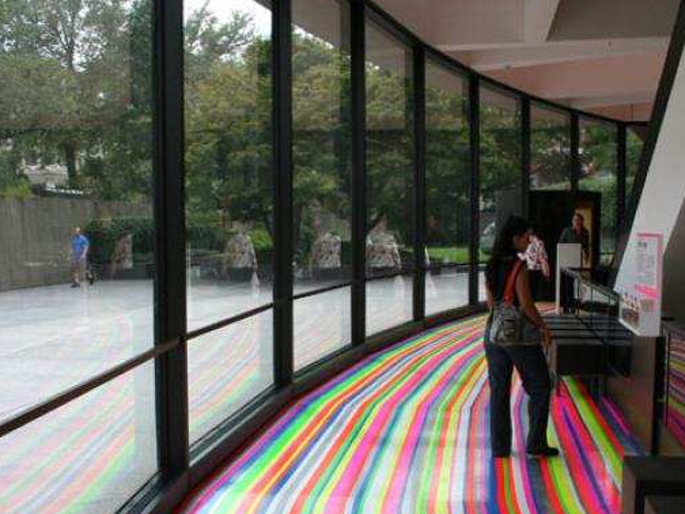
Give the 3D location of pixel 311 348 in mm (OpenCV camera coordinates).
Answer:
(-309, 918, 8038)

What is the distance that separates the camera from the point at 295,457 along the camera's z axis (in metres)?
5.39

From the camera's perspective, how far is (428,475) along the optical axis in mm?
5058

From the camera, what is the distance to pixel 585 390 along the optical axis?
7.72 metres

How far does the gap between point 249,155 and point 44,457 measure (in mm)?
3401

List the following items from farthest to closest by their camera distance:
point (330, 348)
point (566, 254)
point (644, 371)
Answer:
point (566, 254)
point (330, 348)
point (644, 371)

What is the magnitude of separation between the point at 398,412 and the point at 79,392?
12.9 feet

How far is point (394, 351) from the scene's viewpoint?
9875 millimetres

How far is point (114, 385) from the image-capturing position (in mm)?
3679

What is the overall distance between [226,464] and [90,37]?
2.91 metres

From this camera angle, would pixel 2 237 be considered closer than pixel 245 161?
Yes

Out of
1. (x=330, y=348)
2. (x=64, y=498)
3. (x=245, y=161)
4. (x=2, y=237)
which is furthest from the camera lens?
(x=330, y=348)

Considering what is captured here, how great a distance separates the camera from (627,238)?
685 cm

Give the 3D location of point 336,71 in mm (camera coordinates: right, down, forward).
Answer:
(-69, -1886, 8310)

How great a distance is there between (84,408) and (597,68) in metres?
13.6

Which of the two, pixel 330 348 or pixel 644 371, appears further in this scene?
pixel 330 348

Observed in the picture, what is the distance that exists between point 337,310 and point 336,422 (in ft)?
8.20

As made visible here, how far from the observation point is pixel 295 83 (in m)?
7.22

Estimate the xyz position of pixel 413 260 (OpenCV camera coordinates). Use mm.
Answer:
(981, 52, 11274)

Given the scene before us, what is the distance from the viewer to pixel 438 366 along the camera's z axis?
8.81m

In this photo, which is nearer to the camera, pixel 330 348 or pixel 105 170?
pixel 105 170

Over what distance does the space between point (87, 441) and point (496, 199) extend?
11.2 meters

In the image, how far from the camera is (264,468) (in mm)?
5141
